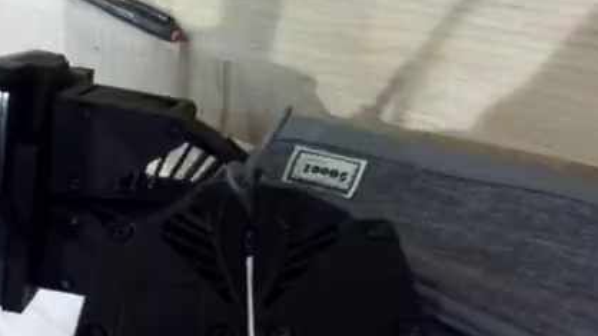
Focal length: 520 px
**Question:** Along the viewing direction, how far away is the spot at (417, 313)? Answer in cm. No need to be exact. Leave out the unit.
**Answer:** 12

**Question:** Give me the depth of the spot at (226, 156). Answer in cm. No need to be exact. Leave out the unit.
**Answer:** 23

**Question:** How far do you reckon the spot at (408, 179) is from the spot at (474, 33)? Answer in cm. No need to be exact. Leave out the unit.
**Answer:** 7

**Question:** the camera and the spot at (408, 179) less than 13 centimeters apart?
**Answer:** No.

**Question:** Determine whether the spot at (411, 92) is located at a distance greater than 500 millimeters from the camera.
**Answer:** No.

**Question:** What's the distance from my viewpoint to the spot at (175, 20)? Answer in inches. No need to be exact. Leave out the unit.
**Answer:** 13

